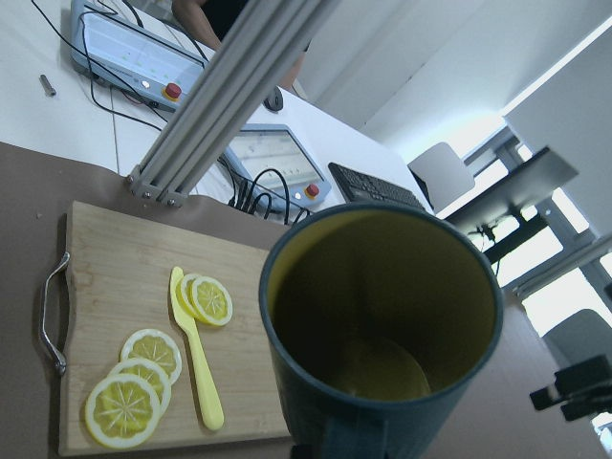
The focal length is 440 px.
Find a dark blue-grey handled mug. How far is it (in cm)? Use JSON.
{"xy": [381, 305], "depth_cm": 18.3}
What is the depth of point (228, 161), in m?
0.88
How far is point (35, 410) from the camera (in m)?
0.33
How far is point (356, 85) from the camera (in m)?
2.48
